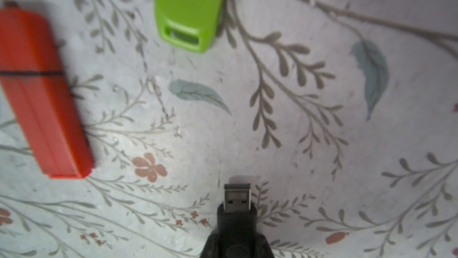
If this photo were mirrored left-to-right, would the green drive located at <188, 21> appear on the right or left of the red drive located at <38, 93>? left
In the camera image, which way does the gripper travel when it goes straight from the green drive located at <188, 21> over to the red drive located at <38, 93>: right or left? left
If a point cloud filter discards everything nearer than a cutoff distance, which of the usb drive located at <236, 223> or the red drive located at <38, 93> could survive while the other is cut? the usb drive
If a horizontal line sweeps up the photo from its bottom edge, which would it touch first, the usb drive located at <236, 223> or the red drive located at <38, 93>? the usb drive
